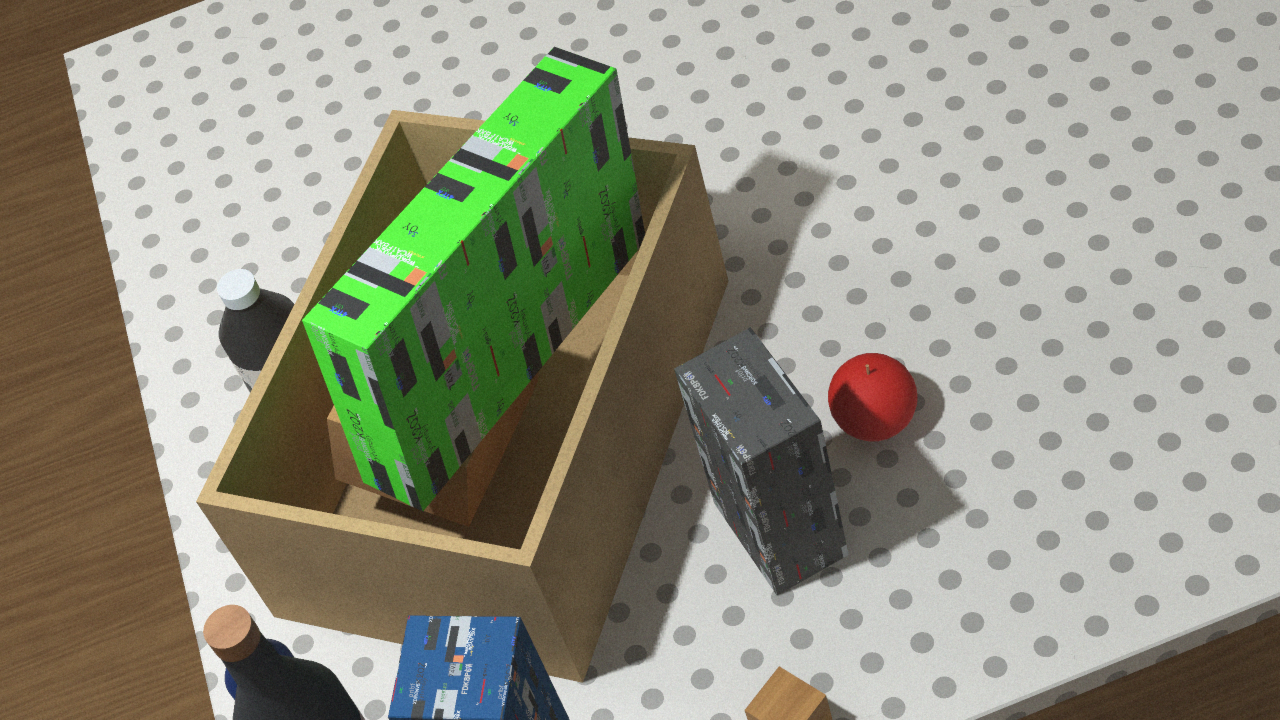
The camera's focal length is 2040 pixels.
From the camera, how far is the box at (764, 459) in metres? 1.38
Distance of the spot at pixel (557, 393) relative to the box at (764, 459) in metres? 0.32
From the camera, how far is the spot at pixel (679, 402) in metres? 1.62
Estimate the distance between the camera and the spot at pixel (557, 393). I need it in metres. 1.66
